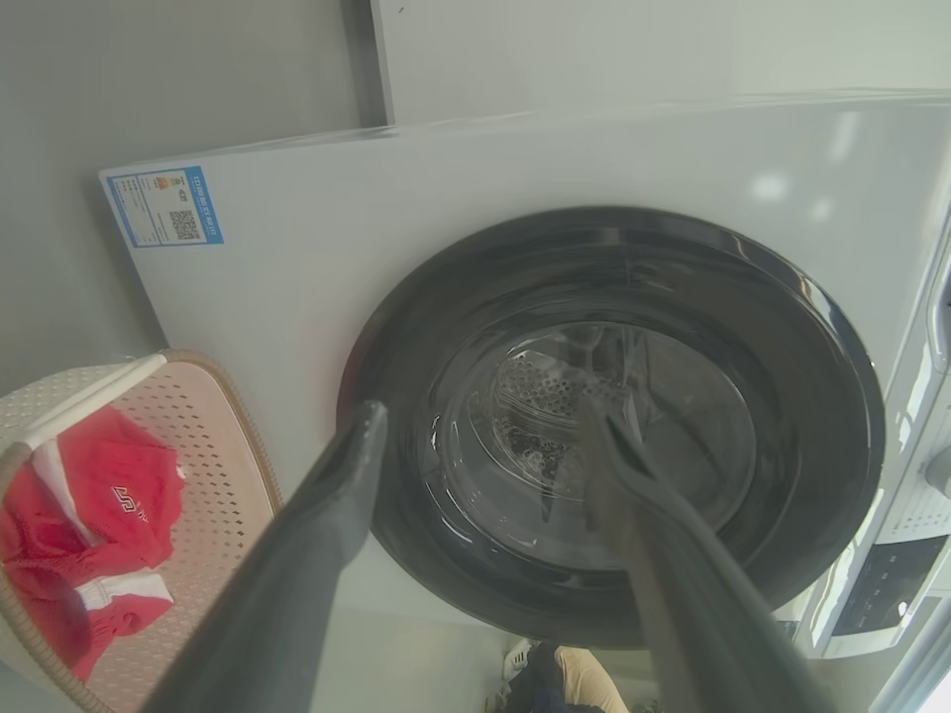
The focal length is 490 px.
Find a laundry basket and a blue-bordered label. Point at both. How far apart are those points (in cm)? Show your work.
Laundry basket: pixel (170, 389), depth ≈ 42.7 cm
Blue-bordered label: pixel (161, 199), depth ≈ 44.1 cm
Gap across the image ≈ 17.8 cm
Depth gap = 44.1 - 42.7 = 1.4 cm
Distance = √(gap across the image² + depth gap²) = √(17.8² + 1.4²) = 17.9 cm
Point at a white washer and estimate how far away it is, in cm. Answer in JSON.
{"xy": [871, 184], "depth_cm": 32.4}
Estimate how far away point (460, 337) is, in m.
0.417
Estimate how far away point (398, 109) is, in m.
0.970
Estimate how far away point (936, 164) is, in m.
0.311
